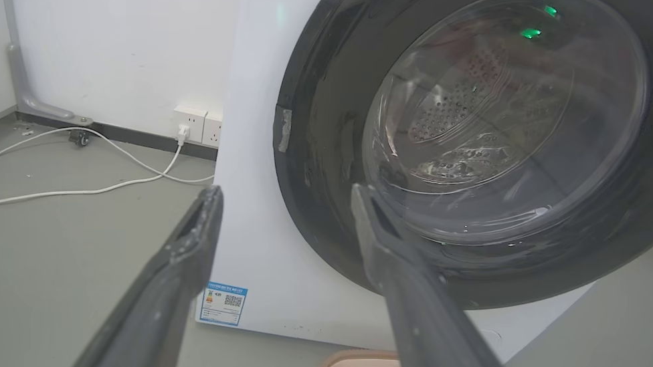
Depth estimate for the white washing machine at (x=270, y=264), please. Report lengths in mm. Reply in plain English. The white washing machine at (x=270, y=264) is at a depth of 491mm.
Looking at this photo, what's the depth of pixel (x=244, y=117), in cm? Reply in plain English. The camera sees pixel (x=244, y=117) at a depth of 35.4cm.
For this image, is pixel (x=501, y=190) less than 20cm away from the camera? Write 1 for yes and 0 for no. 0
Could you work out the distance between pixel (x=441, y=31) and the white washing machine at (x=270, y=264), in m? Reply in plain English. The distance of pixel (x=441, y=31) from the white washing machine at (x=270, y=264) is about 0.373m.
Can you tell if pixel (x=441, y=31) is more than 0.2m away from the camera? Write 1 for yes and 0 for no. 1
